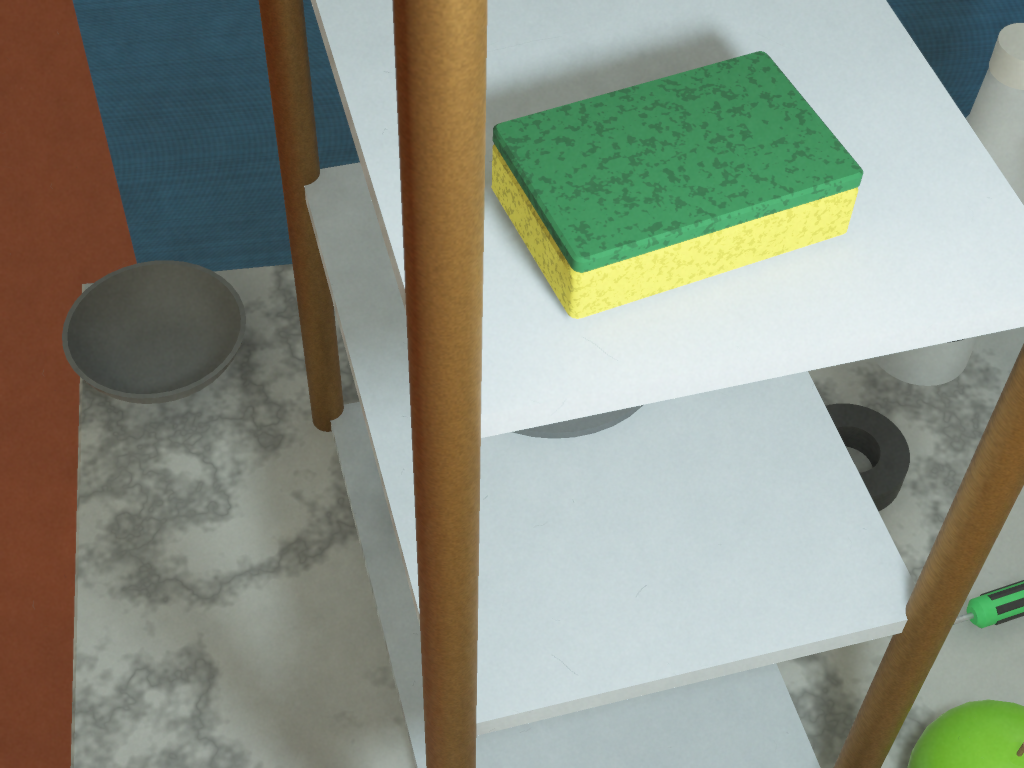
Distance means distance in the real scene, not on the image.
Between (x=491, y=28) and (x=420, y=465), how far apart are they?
0.17 m

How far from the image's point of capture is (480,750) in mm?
742

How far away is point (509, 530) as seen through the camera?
0.60 m

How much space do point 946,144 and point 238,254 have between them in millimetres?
928

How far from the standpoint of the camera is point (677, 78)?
1.493 ft

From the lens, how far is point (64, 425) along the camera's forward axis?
1713 mm

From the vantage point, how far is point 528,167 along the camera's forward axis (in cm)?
43.0

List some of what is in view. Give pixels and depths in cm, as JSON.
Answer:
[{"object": "sponge", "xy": [671, 182], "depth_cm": 42.7}]

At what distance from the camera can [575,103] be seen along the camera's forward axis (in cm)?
44.7

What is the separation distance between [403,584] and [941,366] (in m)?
0.34

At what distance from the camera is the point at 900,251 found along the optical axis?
449 millimetres

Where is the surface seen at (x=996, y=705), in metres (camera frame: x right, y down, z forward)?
(0.223, 0.148, 0.704)

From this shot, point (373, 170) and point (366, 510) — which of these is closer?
point (373, 170)

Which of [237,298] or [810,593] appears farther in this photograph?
[237,298]

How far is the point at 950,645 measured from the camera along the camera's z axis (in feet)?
2.61

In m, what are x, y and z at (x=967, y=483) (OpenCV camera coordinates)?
(0.153, 0.033, 0.513)

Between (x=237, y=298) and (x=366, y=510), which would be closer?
(x=366, y=510)

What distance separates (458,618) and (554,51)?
0.19 m
